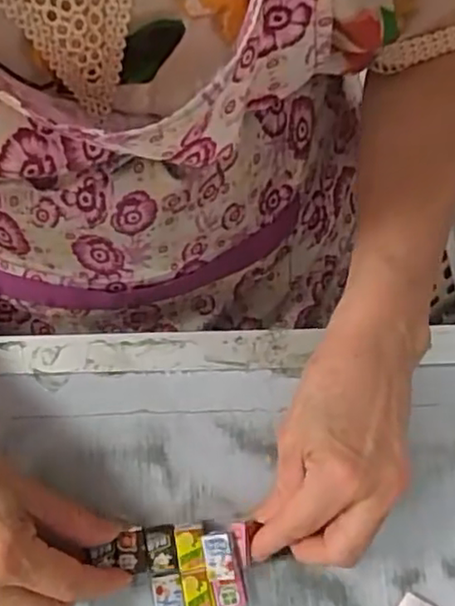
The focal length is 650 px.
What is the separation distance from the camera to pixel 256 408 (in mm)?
399

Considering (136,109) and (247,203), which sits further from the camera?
(247,203)

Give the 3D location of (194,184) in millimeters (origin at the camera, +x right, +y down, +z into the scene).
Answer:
(-19, -61, 363)

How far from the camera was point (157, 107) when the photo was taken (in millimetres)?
301

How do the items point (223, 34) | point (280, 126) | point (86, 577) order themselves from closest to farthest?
point (223, 34), point (86, 577), point (280, 126)

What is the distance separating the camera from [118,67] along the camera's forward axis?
11.13 inches

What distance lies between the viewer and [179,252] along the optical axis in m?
0.398

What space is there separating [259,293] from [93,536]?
0.715ft

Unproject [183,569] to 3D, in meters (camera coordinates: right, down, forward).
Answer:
(-0.025, 0.152, 0.354)

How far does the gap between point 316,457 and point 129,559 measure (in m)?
0.124

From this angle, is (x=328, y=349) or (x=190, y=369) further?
(x=190, y=369)

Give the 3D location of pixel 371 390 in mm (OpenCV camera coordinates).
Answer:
(72, 46, 332)

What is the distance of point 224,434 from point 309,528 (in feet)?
0.278

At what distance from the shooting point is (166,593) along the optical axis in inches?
13.76

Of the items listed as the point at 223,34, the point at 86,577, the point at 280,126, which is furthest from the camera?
the point at 280,126

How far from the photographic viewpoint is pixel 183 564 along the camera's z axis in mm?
354

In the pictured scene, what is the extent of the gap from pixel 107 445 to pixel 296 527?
12.5cm

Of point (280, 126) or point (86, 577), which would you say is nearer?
point (86, 577)

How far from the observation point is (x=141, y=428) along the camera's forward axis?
15.31 inches

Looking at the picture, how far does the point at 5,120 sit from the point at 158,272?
14.5 cm

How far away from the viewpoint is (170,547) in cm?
35.5

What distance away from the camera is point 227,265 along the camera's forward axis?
424 mm

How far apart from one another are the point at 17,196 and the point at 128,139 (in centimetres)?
12.8
